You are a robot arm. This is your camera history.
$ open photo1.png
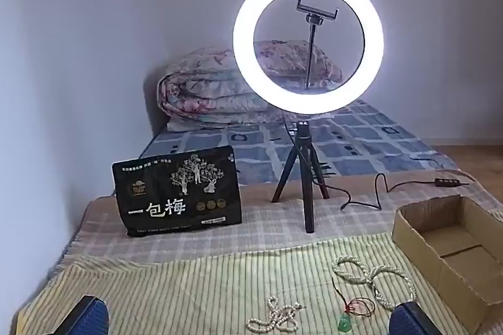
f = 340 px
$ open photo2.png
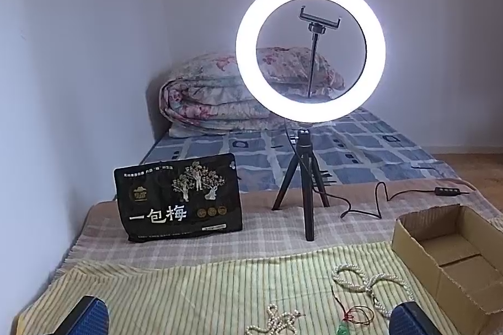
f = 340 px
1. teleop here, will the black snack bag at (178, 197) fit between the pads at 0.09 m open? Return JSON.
{"estimate": false}
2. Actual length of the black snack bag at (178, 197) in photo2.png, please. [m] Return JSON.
{"estimate_m": 0.236}
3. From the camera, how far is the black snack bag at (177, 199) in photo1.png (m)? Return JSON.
{"estimate_m": 0.632}
